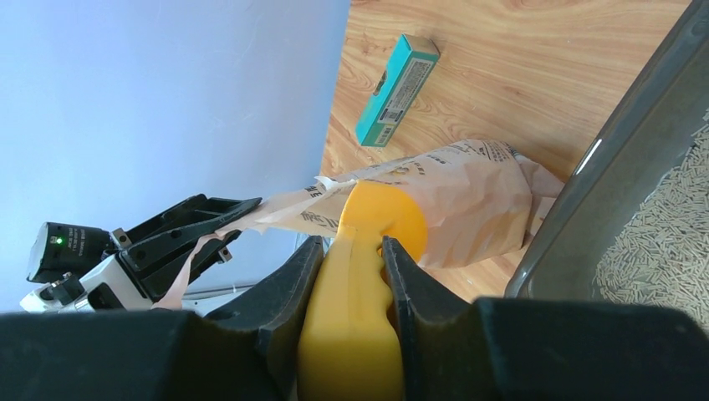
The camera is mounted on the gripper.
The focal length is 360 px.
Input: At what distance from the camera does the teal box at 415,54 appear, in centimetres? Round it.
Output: 48 centimetres
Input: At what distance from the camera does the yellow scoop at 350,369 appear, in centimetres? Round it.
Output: 7 centimetres
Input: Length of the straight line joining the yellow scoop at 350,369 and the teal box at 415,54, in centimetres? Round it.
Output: 47 centimetres
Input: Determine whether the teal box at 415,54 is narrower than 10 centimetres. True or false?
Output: true
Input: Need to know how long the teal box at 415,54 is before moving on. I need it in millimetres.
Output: 190 millimetres
